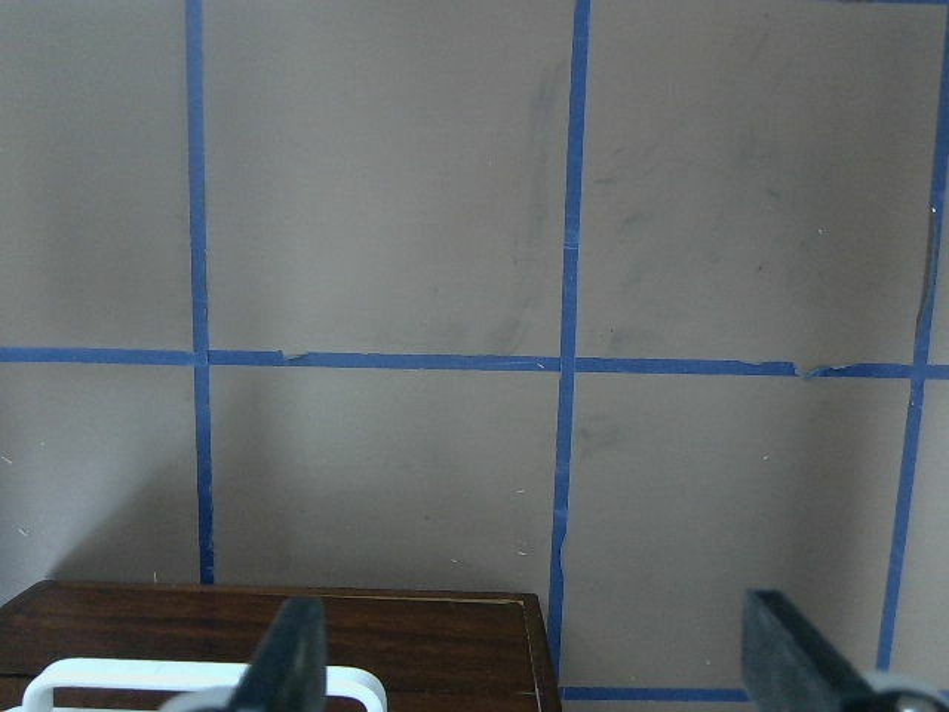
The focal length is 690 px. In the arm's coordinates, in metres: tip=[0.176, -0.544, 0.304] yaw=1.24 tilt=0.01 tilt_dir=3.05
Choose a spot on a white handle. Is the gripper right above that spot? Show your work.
White handle: at (104, 674)
Where the gripper would land: (498, 404)
Offset right in the picture ≈ -0.186 m
Offset up in the picture ≈ -0.098 m
Picture right, in the arm's axes = (cos(yaw), sin(yaw)) = (cos(1.24), sin(1.24)) = (0.325, 0.946)
Picture up, in the arm's axes = (-sin(yaw), cos(yaw)) = (-0.946, 0.325)
Move = offset right × picture right + offset up × picture up = -0.186 × (0.325, 0.946) + (-0.098) × (-0.946, 0.325) = (0.032, -0.208) m
Goal = tip + move = (0.176, -0.544) + (0.032, -0.208) = (0.208, -0.752) m
Length of the move = √(0.032² + (-0.208)²) = 0.210 m
Lined up (within 0.02 m)? 0.210 ≥ 0.02, so no
